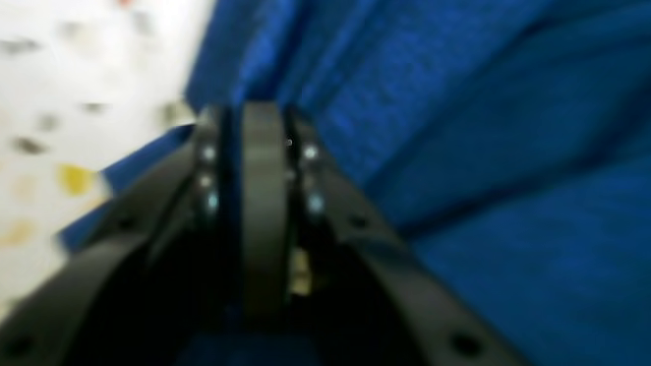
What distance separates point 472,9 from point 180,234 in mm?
94

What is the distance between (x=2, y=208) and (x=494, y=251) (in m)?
0.16

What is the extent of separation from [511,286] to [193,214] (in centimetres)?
8.9

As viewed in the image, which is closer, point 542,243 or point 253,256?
point 253,256

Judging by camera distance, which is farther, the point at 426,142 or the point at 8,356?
the point at 426,142

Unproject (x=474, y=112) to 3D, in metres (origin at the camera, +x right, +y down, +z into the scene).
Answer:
(0.037, -0.018, 0.142)

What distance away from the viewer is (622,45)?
0.447ft

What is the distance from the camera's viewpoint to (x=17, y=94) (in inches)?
6.94

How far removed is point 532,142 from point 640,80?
2.7cm

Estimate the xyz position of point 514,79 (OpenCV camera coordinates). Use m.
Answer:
(0.046, -0.026, 0.140)

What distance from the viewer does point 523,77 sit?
14.0cm

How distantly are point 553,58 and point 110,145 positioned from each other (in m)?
0.13

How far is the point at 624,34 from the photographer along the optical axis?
0.442 ft

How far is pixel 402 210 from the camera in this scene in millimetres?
144

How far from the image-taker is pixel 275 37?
138 millimetres

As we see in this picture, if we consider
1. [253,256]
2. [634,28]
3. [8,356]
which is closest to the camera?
[8,356]

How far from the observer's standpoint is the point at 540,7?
136 millimetres

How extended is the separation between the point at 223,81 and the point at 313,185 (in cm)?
5.9

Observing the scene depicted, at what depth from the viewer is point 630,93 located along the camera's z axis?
5.44 inches

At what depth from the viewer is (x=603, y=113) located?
0.456 ft

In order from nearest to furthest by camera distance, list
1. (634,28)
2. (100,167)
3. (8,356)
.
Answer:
(8,356)
(634,28)
(100,167)

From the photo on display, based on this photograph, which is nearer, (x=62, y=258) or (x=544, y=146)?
(x=544, y=146)

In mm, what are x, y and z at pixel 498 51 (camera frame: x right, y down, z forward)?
(41, -32, 137)
